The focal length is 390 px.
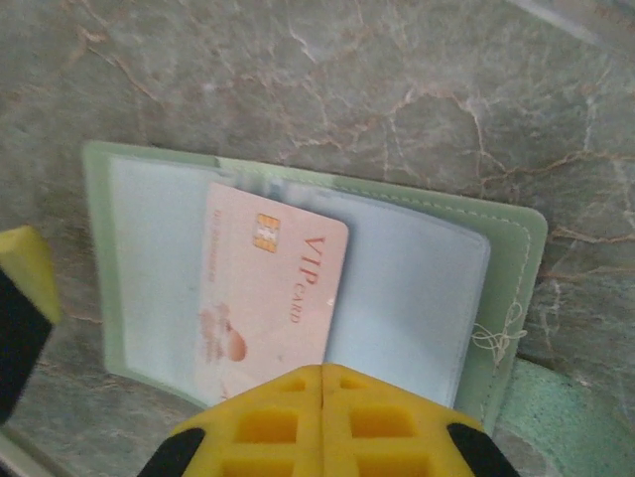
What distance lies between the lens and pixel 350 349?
0.124 meters

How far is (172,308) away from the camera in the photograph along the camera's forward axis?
158 millimetres

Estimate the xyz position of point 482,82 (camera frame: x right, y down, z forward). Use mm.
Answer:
(41, -38, 97)

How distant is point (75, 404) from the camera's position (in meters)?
0.214

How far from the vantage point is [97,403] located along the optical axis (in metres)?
0.205

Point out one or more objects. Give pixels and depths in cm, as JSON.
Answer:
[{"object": "pink VIP card", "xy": [269, 299], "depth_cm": 13.2}, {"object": "opened green card holder", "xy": [531, 269], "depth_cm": 10.1}]

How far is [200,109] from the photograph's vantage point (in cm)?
13.7

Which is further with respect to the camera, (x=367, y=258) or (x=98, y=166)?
(x=98, y=166)

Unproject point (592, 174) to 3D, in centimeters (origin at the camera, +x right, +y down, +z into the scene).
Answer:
(6.4, -1.4, 9.1)

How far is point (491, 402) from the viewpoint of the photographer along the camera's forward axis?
112 millimetres

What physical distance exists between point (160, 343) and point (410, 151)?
0.130 metres

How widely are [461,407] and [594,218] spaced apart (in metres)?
0.066

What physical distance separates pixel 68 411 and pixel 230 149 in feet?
0.629

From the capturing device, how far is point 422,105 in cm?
10.5

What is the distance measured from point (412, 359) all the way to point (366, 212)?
46 millimetres

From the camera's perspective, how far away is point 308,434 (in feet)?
0.204

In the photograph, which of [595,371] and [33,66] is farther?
[33,66]

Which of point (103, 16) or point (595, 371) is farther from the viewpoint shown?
point (103, 16)
